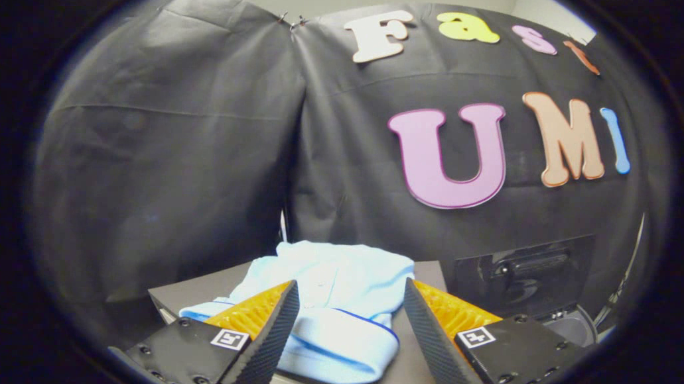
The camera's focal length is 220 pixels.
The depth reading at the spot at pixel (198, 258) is 13.8 inches.
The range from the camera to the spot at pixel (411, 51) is 20.5 inches.
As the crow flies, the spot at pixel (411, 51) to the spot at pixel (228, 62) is 21.1 inches.
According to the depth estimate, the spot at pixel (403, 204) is 22.4 inches from the camera.
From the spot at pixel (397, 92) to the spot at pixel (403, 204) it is 14.5 inches.
